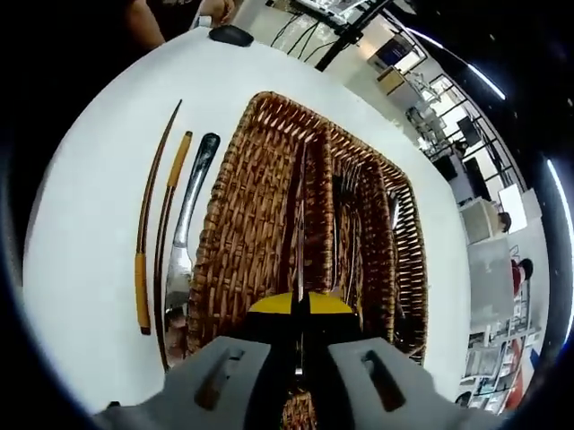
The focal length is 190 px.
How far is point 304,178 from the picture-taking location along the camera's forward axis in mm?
201

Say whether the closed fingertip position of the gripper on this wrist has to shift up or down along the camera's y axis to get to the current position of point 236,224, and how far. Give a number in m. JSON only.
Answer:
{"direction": "up", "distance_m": 0.043}

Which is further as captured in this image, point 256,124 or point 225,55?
point 225,55

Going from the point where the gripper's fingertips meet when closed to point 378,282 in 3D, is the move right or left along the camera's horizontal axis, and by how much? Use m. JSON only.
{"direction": "right", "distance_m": 0.075}

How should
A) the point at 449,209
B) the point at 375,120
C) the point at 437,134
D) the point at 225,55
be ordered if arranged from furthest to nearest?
the point at 437,134
the point at 449,209
the point at 375,120
the point at 225,55

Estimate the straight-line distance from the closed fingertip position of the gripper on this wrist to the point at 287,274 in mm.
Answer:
38

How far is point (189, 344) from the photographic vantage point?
0.066 meters

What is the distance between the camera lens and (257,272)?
5.82 inches

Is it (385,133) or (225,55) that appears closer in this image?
(225,55)

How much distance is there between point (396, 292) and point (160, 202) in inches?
11.52

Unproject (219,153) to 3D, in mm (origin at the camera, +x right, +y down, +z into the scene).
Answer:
(-78, -56, 173)

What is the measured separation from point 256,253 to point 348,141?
170 mm

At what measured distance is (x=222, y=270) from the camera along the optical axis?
0.435 ft

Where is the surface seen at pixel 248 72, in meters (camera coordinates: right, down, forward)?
(-0.080, -0.227, 0.245)

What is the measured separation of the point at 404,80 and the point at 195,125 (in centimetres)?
504.9

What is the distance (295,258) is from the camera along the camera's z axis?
0.169 metres

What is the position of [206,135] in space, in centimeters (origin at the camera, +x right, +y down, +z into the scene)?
(-9.4, -7.6, 16.8)

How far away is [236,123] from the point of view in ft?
0.644

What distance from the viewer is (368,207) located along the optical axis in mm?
223

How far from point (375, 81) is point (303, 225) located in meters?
5.712

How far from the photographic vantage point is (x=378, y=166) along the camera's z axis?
22.3 cm

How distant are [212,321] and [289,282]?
0.244 feet

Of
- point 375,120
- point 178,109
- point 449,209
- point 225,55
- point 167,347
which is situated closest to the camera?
point 167,347

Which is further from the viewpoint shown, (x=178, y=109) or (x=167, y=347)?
(x=178, y=109)

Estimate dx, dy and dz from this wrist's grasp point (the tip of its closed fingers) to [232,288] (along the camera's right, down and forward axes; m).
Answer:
(-0.062, 0.006, 0.004)

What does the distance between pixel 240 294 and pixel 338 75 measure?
3.716 metres

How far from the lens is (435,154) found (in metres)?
3.557
